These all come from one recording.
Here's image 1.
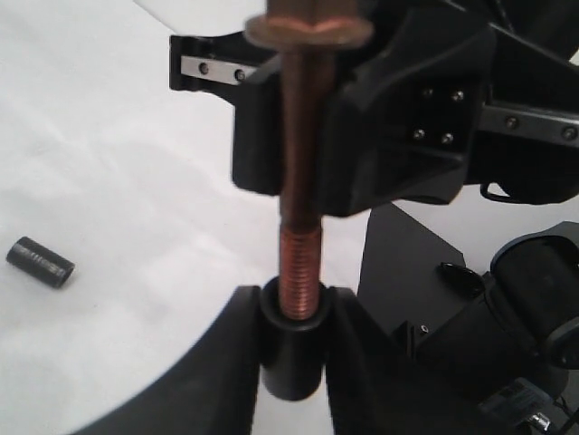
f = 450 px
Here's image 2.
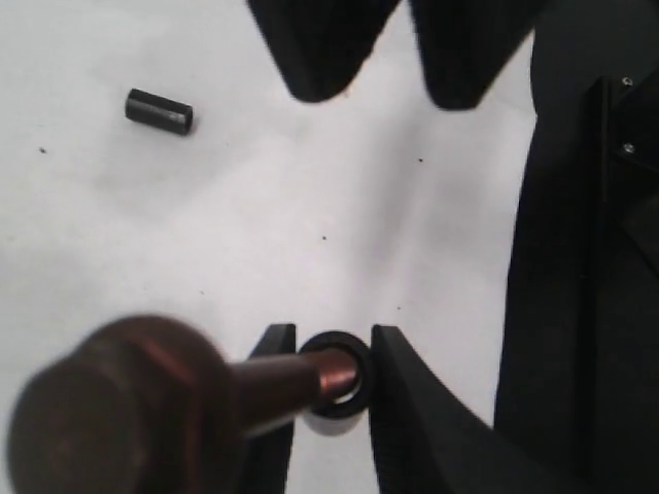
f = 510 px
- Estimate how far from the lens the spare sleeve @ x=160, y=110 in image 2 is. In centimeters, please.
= 28
